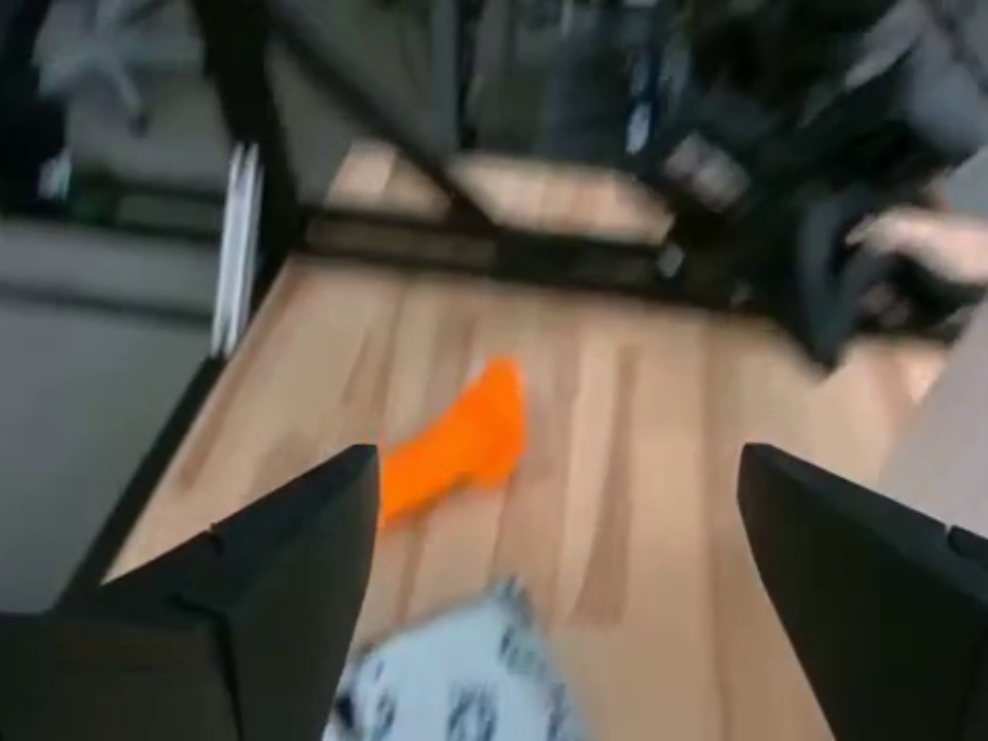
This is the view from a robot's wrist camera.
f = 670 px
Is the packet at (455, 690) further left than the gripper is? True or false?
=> true
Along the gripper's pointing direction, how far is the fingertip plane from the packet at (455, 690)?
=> about 16.4 cm
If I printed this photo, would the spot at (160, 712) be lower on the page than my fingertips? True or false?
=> true
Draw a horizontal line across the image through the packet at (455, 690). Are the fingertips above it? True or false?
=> true
